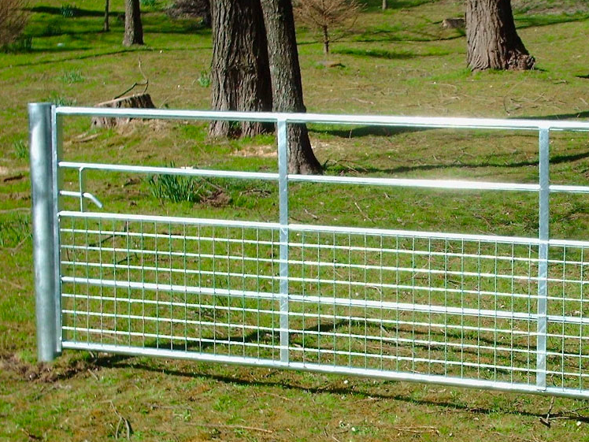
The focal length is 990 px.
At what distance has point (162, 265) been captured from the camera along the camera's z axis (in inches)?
313

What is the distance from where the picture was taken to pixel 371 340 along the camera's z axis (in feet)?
20.5

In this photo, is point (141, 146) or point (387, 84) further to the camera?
point (387, 84)

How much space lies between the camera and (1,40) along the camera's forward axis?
980 inches

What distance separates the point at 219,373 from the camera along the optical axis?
19.0ft

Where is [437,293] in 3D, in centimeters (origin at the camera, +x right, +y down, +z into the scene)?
(104, 53, 718)

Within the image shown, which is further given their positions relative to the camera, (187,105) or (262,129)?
(187,105)

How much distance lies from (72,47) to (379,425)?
2228 centimetres

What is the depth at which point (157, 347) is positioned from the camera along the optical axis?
5.81m

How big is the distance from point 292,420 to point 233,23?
853cm

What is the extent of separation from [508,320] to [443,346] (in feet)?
2.61

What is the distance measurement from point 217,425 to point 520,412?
5.20ft

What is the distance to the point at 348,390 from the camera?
5524mm

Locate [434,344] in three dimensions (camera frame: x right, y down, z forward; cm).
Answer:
(86, 76, 606)

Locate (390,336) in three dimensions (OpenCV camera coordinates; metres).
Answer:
(0.61, 0.73, 6.32)

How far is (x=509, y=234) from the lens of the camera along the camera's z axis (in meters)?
8.77

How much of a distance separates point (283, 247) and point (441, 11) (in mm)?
27538

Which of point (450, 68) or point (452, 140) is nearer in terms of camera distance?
point (452, 140)

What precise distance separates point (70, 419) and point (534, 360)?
8.97 feet

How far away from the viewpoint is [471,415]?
5.16m

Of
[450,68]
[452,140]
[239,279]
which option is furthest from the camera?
[450,68]

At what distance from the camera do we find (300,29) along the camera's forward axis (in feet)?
95.8

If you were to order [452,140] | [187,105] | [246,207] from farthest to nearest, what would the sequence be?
[187,105] > [452,140] > [246,207]
